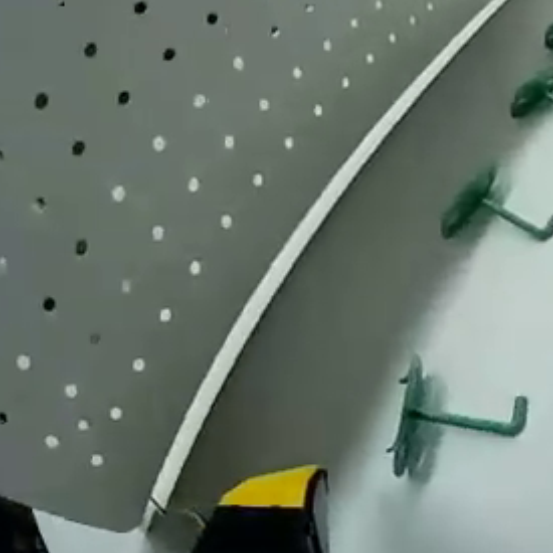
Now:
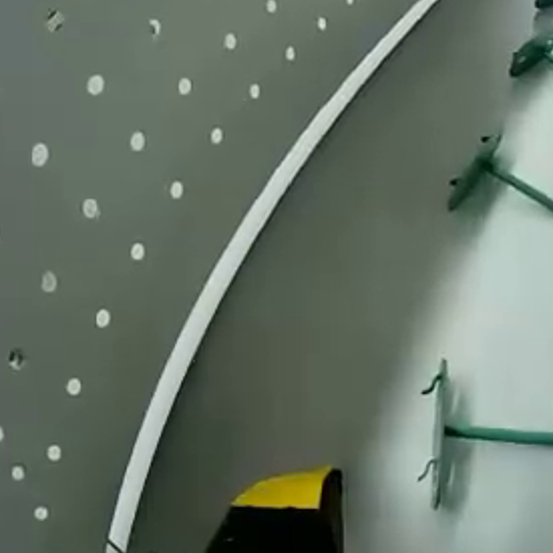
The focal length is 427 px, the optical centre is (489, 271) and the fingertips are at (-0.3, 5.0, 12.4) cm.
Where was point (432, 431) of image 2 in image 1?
[400, 413]
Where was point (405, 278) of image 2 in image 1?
[403, 295]
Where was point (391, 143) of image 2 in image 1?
[404, 183]
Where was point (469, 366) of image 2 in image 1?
[448, 367]
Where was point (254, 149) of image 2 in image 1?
[290, 191]
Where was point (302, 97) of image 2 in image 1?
[331, 148]
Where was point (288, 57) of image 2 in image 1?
[316, 113]
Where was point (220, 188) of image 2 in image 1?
[261, 221]
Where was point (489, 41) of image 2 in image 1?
[502, 84]
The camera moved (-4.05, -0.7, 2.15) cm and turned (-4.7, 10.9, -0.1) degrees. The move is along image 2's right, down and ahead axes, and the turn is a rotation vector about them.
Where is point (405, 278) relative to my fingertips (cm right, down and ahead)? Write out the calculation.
Same point in image 1: (403, 295)
Lens distortion: small
Corrected for the turn = (403, 295) rotated by (4.7, -10.9, 0.1) degrees = (314, 260)
Shift in x = 314 - 405 = -91 px
Pixels from centre = 314 - 489 = -175 px
Depth = (focal length × move right - pixels from centre × move ahead) / shift = (427 × (-4.05) - (-175) × 2.15) / (-91) = (-1729.35 - (-376.25)) / (-91) = -1353.1 / (-91) = 14.9 cm
Right of the camera = (x - centre x) × depth / focal length = (405 - 489) × 14.9 / 427 = -2.9 cm
Down from the camera = (y - centre y) × depth / focal length = (278 - 271) × 14.9 / 427 = 0.2 cm
From the fingertips = (right, down, depth) - fingertips = (-2.9, 0.2, 14.9) - (-0.3, 5.0, 12.4) = (-2.6, -4.8, 2.5) cm
Between the fingers? no
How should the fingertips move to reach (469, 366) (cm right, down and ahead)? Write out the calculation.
Same point in image 1: (448, 367)
Lens distortion: small
Corrected for the turn = (448, 367) rotated by (4.7, -10.9, 0.1) degrees = (365, 333)
Shift in x = 365 - 469 = -104 px
Pixels from centre = 365 - 489 = -124 px
Depth = (focal length × move right - pixels from centre × move ahead) / shift = (427 × (-4.05) - (-124) × 2.15) / (-104) = (-1729.35 - (-266.6)) / (-104) = -1462.75 / (-104) = 14.1 cm
Right of the camera = (x - centre x) × depth / focal length = (469 - 489) × 14.1 / 427 = -0.7 cm
Down from the camera = (y - centre y) × depth / focal length = (366 - 271) × 14.1 / 427 = 3.1 cm
From the fingertips = (right, down, depth) - fingertips = (-0.7, 3.1, 14.1) - (-0.3, 5.0, 12.4) = (-0.4, -1.9, 1.7) cm
Between the fingers? no
